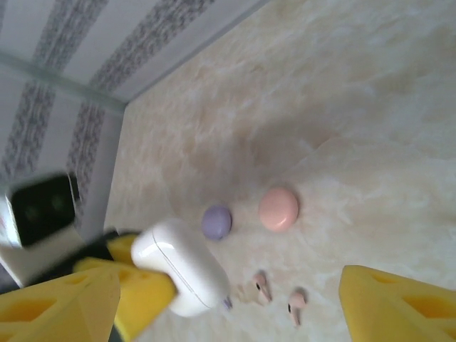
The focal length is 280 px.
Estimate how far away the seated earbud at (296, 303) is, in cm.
28.0
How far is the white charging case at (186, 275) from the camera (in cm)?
15.4
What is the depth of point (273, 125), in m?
0.367
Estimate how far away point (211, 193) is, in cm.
42.8
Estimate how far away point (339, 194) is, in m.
0.280
